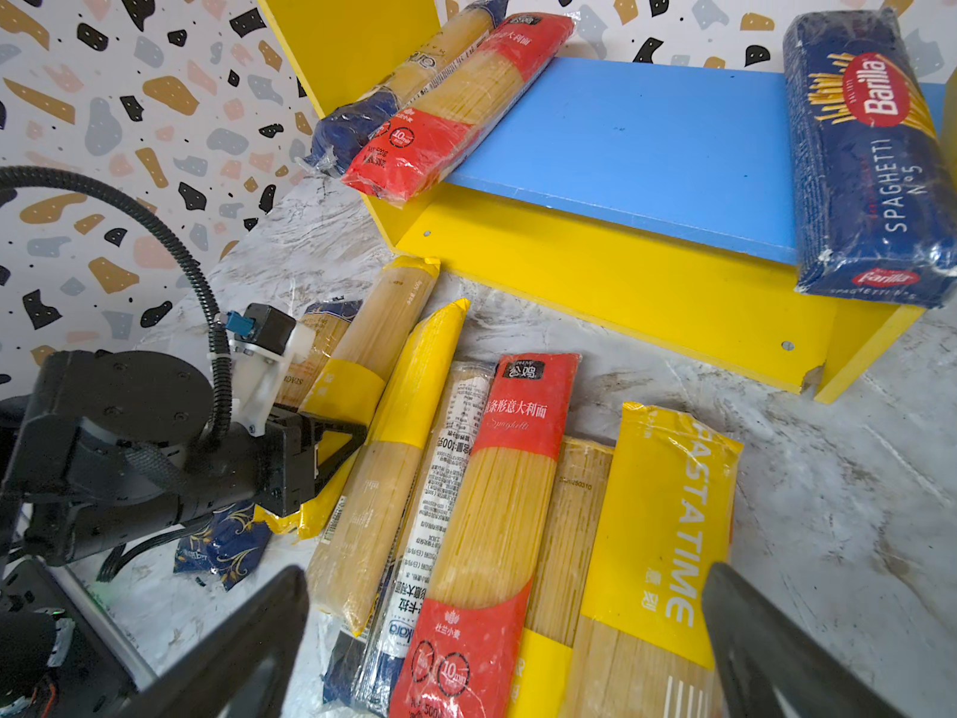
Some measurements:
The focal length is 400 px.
Suppose a robot must pull the yellow pack marked PASTATIME seen at (668, 528), not push it, so it ends up further off-centre in the image. Which side of the yellow pack marked PASTATIME seen at (668, 528) should the gripper hold, right or left?
Right
Panning which way, left or right, would be a mistake if you want the yellow pack marked PASTATIME seen at (668, 528) centred in the shot?
Left
Judging by the camera image, is 'the gripper is not to the right of the white-labelled pack seen at (450, 447)' true or false?
False
